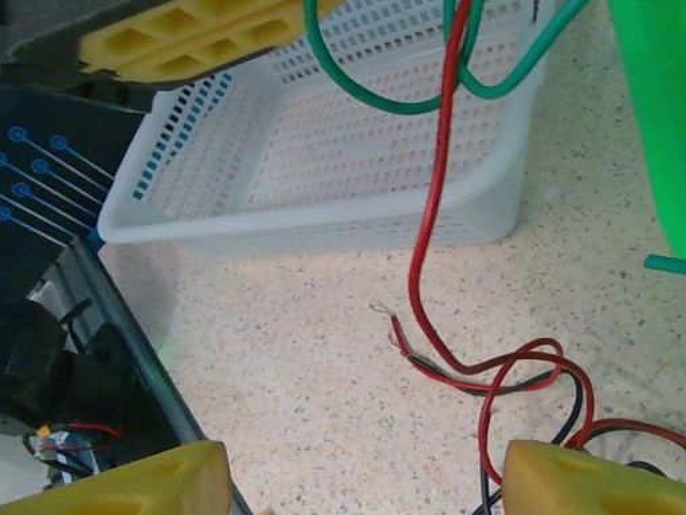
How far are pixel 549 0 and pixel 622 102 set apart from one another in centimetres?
10.7

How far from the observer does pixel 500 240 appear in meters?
0.334

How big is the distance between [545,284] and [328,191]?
205mm

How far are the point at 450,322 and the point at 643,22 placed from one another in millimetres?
186

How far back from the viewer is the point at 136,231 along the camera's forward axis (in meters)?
0.385

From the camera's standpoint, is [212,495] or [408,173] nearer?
[212,495]

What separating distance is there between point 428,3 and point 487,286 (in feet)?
0.803

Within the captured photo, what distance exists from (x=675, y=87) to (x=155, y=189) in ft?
1.275

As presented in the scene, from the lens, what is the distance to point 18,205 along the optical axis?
0.650 metres

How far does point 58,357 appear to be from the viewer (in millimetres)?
403

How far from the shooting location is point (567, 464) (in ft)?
0.257

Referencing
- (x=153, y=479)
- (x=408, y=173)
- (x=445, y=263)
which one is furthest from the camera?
(x=408, y=173)

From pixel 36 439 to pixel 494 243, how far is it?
37.5cm

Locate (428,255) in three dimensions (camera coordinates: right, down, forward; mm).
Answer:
(59, -1, 360)

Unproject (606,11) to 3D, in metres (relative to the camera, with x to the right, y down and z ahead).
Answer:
(0.189, -0.176, 0.373)

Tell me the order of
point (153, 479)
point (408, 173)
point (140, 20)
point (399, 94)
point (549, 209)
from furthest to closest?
point (399, 94) → point (408, 173) → point (549, 209) → point (140, 20) → point (153, 479)

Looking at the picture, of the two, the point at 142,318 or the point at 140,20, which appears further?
the point at 142,318

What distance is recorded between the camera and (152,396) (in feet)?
1.479

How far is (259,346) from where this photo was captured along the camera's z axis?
0.411 meters

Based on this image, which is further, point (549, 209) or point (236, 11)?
point (549, 209)

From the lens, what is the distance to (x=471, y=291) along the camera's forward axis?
328mm

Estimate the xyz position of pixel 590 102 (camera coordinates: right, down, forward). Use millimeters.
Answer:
(164, -103, 344)

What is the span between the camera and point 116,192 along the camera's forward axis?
0.438m
